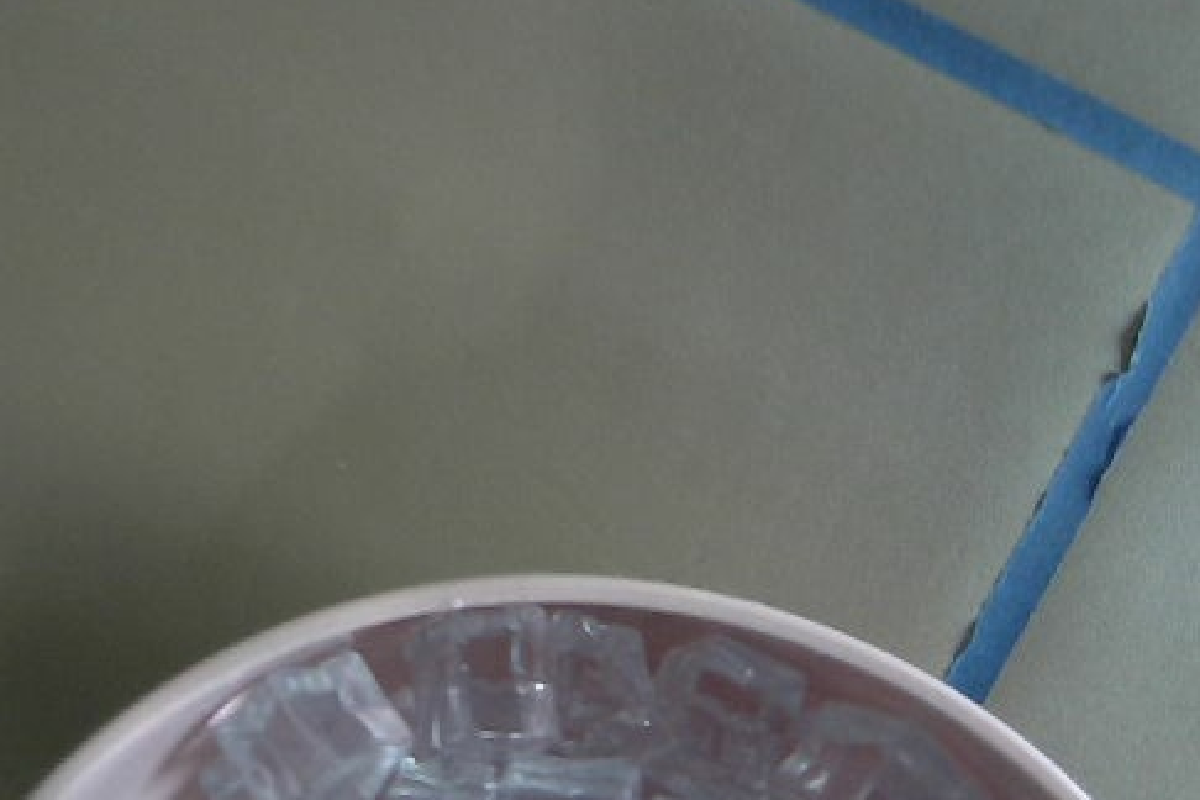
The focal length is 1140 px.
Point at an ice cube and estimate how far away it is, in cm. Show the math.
Position in the image: (485, 695)
Endpoints: (417, 690), (545, 678)
Size in pixels = sqrt((545 - 417)^2 + (690 - 678)^2) = 129 px
Real size ≈ 2.3 cm
Depth = focal length * real size / size in pixels = 1140 * 2.3 / 129 = 20.3 cm
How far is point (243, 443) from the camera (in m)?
0.258
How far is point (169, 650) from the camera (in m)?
0.260
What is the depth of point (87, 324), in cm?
25.9
